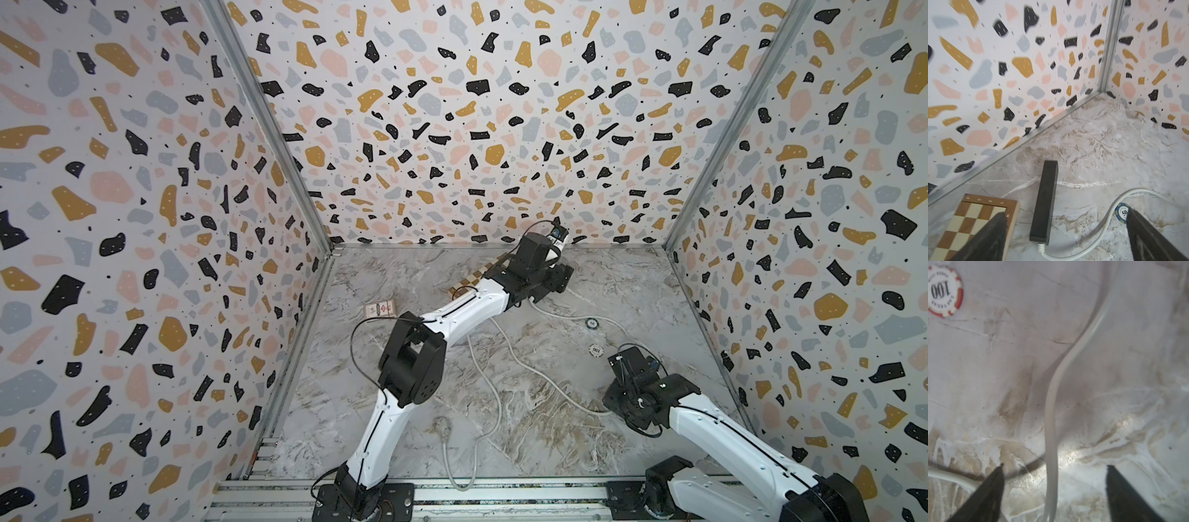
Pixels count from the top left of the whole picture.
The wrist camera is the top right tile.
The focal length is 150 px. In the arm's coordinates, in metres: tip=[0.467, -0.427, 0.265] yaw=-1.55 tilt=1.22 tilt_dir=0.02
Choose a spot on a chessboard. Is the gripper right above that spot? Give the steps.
Chessboard: pixel (974, 223)
Going straight down, the gripper lands at: (1066, 259)
Error right in the picture ≈ -0.183 m
Error up in the picture ≈ 0.050 m
Picture right, in the arm's axes = (cos(yaw), sin(yaw)) = (cos(-1.55), sin(-1.55)) = (0.021, -1.000)
Picture up, in the arm's axes = (-sin(yaw), cos(yaw)) = (1.000, 0.021)
Move = error right * picture right + error up * picture up = -0.183 * (0.021, -1.000) + 0.050 * (1.000, 0.021) = (0.046, 0.184) m
Target = tip + move = (0.467, -0.427) + (0.046, 0.184) = (0.513, -0.243) m
Length of the move = sqrt(0.046^2 + 0.184^2) = 0.190 m
Lined up (within 0.02 m)? 0.190 >= 0.02, so no
